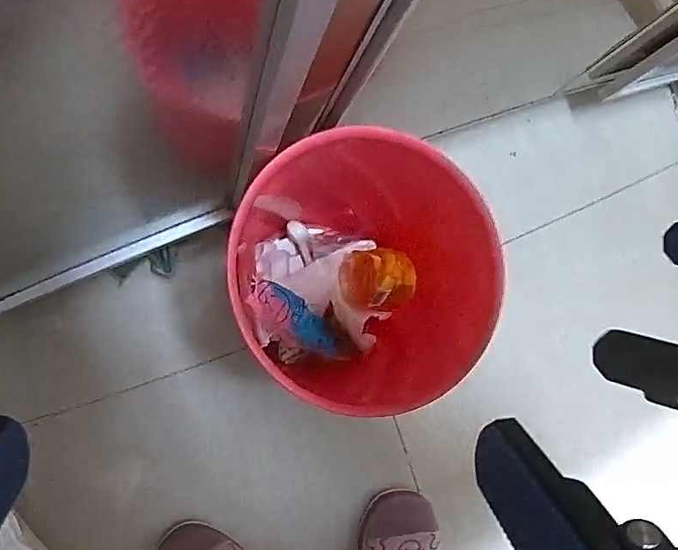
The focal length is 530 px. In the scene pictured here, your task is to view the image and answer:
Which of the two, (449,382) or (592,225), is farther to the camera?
(592,225)

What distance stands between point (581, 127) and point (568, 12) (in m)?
0.440

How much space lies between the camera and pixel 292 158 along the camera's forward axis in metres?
0.339

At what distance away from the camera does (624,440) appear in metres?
0.673

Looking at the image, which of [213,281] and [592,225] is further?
[592,225]

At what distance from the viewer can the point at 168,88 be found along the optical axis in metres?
0.209

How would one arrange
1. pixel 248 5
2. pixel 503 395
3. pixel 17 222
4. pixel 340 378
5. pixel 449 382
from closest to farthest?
pixel 248 5
pixel 17 222
pixel 449 382
pixel 340 378
pixel 503 395

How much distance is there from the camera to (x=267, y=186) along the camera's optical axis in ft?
1.188

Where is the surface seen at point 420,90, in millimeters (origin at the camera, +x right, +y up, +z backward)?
(68, 145, -399)

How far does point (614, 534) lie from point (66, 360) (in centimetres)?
53.7

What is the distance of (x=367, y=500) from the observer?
0.566 meters

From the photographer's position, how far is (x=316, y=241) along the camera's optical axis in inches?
19.80

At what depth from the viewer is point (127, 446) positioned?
0.502m

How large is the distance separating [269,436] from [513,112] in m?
0.517

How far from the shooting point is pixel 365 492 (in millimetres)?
566

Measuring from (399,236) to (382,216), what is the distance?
0.99 inches

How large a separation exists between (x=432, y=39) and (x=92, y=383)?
0.454 metres

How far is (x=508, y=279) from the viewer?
64.1cm

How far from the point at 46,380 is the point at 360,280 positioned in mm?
341

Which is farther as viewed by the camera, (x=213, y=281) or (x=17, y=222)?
(x=213, y=281)

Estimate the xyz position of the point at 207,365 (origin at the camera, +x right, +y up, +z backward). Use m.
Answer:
(-0.136, -0.096, -0.537)

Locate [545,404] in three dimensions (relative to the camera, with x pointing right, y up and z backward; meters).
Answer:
(0.274, -0.167, -0.638)

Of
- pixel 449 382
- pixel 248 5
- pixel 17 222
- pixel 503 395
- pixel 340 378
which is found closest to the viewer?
pixel 248 5
